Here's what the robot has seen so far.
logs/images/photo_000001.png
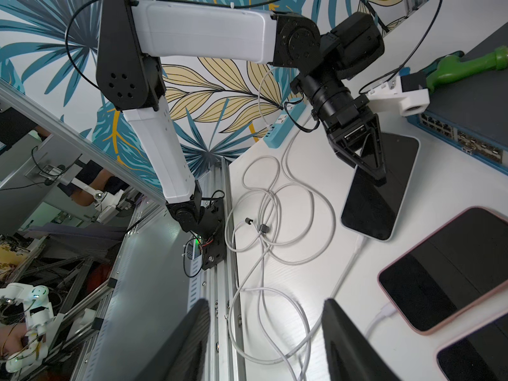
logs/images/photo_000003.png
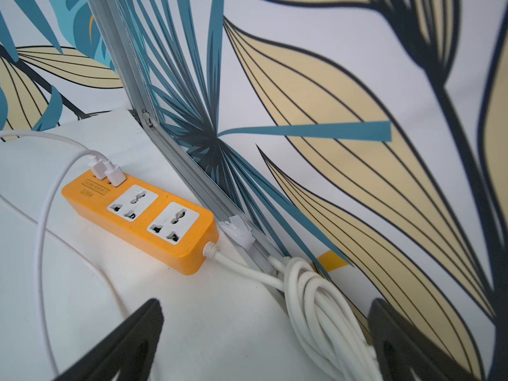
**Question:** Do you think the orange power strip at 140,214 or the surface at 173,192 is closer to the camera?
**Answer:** the orange power strip at 140,214

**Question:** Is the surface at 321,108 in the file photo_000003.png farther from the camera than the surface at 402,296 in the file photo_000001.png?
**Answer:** no

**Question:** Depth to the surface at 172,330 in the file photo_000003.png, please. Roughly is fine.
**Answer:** roughly 7 inches

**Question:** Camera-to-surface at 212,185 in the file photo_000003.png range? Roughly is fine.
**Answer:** roughly 12 inches

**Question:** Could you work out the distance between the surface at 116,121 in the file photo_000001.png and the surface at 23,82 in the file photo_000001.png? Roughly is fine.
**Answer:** roughly 9 inches

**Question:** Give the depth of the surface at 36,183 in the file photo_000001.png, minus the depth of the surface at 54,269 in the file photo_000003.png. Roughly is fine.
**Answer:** 23 inches

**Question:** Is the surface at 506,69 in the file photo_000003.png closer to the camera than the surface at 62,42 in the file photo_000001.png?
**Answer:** yes

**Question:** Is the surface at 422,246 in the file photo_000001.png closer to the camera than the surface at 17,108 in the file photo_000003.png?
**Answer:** yes

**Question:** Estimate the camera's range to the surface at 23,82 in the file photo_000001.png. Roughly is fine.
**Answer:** roughly 24 inches

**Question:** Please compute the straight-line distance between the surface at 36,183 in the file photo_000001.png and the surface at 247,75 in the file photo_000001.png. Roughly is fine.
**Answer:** roughly 32 inches

